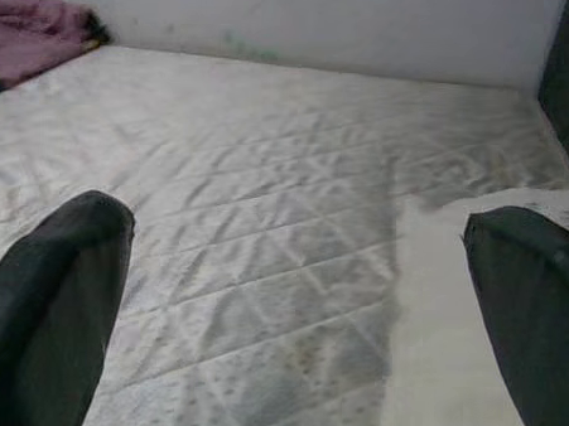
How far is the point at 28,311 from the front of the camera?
6.0cm

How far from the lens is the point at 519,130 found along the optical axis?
115.2cm

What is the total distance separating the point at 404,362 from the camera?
0.486 meters

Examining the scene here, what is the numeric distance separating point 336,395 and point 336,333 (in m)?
0.089

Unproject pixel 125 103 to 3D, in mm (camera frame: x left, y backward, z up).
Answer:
(377, -1193, 259)

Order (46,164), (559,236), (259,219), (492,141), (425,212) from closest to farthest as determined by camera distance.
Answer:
(559,236) → (425,212) → (259,219) → (46,164) → (492,141)

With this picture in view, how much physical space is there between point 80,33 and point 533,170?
127.2 centimetres

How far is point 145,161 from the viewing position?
3.138 feet

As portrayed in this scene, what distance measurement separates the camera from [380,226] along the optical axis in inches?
32.38

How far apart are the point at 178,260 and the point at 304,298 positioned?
18.7cm

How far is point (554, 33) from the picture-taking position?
1271mm

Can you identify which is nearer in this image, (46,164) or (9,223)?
(9,223)

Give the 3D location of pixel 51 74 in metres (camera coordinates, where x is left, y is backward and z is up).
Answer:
(0.631, -1.347, 0.373)

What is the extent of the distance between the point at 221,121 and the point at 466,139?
1.737ft

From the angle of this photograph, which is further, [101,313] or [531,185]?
[531,185]

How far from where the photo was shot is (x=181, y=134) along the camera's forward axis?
1.064 m

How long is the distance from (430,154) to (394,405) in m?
0.674

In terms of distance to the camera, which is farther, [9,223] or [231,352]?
[9,223]

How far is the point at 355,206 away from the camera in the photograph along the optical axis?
86.7cm

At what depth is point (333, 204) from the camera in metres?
0.866

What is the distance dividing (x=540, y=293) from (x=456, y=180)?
924mm

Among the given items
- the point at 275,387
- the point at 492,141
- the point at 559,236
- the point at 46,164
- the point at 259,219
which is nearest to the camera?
the point at 559,236

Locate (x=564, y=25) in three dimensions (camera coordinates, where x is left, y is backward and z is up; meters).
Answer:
(-0.642, -1.194, 0.431)
